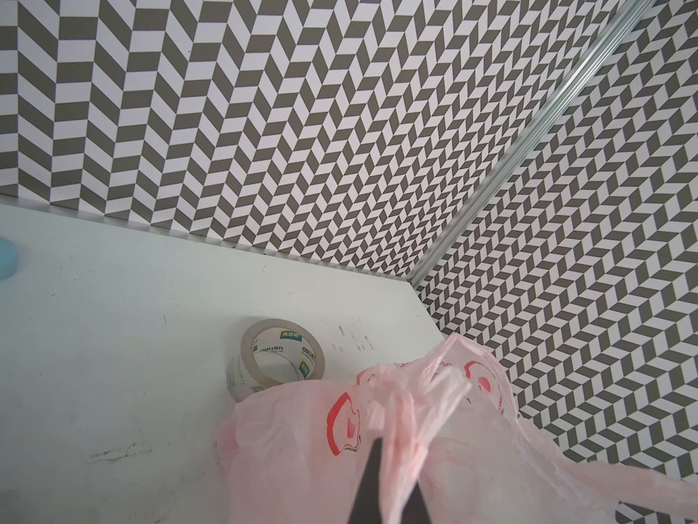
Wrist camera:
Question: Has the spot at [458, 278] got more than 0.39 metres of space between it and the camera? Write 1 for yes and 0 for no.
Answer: 1

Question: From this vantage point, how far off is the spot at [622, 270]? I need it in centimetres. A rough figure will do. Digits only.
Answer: 49

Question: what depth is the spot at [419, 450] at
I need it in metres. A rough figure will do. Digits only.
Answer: 0.08

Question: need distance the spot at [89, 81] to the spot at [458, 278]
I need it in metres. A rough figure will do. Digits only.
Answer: 0.72

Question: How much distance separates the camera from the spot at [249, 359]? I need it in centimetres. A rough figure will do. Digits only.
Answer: 32

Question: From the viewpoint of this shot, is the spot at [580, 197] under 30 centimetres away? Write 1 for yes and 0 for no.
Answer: 0

